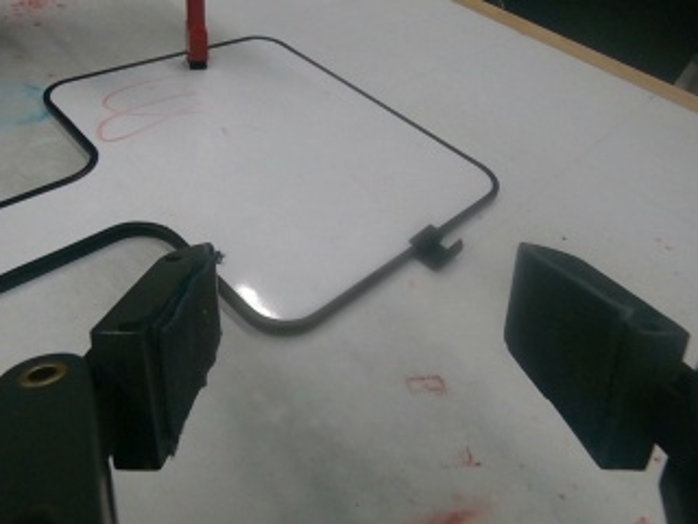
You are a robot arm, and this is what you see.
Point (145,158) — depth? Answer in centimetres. ~21.8 centimetres.
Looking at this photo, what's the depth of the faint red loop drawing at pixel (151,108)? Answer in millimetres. ~247 millimetres.
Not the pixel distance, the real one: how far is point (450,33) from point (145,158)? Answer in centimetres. ~28.9 centimetres.
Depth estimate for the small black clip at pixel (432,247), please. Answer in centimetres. ~21.2 centimetres.
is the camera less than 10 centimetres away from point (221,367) No.
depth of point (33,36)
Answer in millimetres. ~286 millimetres.
